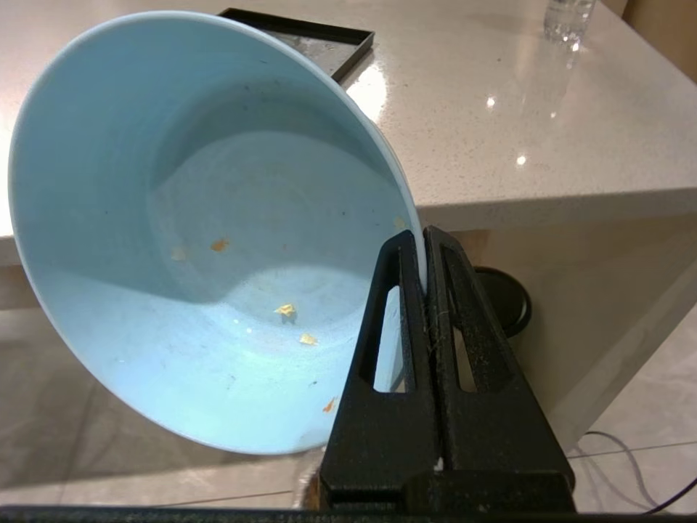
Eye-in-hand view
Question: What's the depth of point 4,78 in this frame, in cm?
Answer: Approximately 62.7 cm

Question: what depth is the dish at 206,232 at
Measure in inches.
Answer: Approximately 7.5 in

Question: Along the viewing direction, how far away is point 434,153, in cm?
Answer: Approximately 50.0 cm

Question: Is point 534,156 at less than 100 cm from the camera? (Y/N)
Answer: Y

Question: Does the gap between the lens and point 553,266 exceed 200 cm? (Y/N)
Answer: N

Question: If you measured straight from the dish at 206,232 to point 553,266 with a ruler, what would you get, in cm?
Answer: Approximately 89.0 cm

